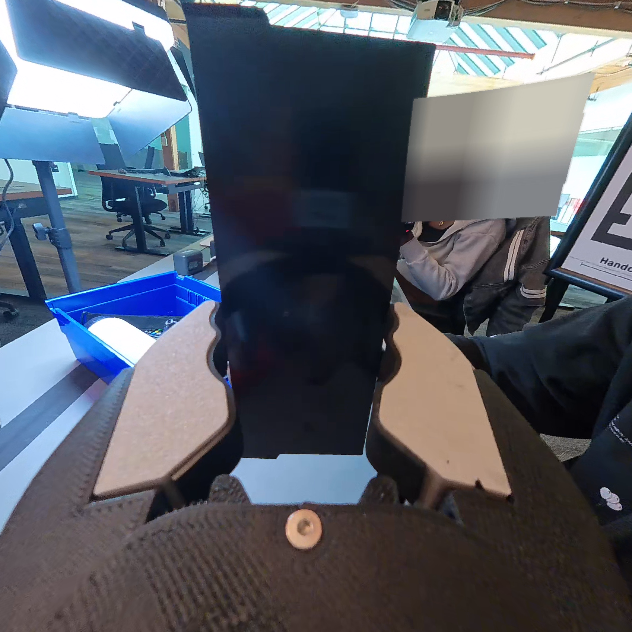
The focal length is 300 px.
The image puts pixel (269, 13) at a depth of 16.1 feet.
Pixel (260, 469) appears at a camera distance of 1.1 feet.
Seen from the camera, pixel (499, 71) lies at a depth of 16.6 feet.
